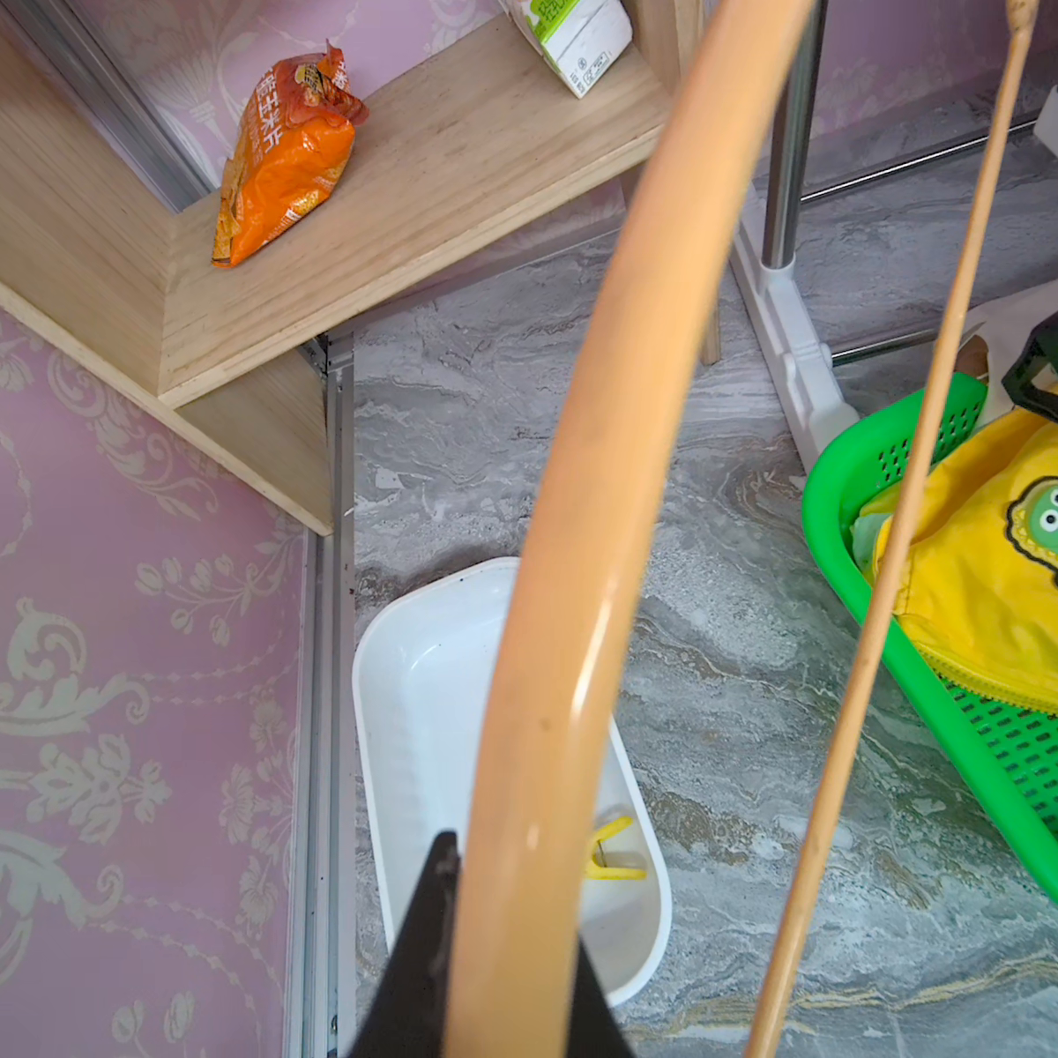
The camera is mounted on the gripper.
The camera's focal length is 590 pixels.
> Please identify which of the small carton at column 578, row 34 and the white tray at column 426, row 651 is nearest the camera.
The small carton.
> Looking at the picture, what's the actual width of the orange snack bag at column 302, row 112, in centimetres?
7.6 centimetres.
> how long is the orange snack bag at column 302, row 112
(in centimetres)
16.3 centimetres.
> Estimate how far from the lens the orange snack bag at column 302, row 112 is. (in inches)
14.8 inches.
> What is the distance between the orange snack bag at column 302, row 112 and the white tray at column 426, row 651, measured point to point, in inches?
14.2 inches.
